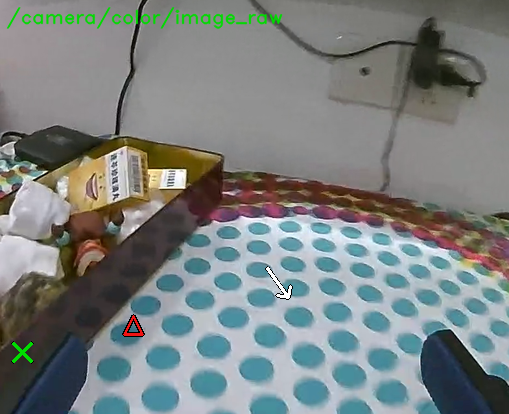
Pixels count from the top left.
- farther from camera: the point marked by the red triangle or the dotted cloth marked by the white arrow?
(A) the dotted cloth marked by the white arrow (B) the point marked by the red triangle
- A
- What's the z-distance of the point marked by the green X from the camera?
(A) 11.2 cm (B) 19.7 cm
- B
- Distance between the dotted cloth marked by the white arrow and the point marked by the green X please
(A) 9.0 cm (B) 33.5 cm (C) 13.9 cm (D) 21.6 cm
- D
